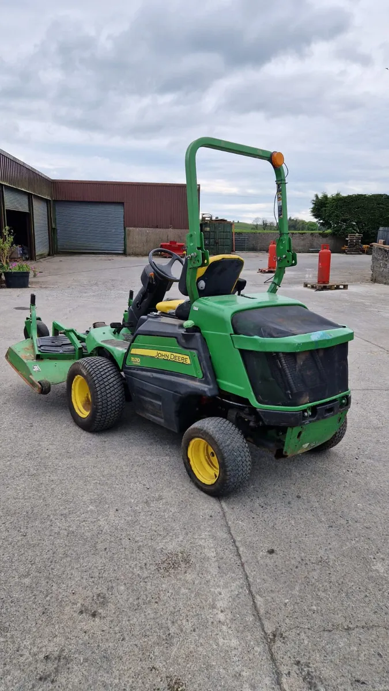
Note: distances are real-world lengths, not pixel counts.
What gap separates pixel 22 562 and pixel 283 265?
2604 millimetres

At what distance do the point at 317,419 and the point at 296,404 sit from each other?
0.19 m

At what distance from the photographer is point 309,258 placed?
88.4 feet

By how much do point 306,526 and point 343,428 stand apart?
36.8 inches

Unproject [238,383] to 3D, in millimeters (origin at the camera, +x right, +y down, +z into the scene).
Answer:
(273, 239, 3096)

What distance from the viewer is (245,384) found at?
304 centimetres

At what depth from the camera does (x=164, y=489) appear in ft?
10.5

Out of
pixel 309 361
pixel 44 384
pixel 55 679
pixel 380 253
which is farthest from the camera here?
pixel 380 253

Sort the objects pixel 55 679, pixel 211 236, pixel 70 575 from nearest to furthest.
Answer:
1. pixel 55 679
2. pixel 70 575
3. pixel 211 236

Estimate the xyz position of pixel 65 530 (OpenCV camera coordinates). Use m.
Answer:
(-0.71, 1.02, 2.75)

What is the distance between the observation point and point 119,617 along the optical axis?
2164 mm

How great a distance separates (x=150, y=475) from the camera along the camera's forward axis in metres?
3.38

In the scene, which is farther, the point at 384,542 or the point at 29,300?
the point at 29,300

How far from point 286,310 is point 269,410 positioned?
2.59ft

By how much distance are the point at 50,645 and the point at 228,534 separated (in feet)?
3.54

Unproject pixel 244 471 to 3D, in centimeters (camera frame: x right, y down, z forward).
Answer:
(30, 77, 302)

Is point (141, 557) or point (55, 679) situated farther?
point (141, 557)

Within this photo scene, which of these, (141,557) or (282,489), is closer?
(141,557)

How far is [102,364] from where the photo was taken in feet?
13.0

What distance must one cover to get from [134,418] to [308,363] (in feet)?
6.16

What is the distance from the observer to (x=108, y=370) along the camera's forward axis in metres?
3.93

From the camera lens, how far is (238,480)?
9.87ft

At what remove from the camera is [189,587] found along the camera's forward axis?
2.35 metres
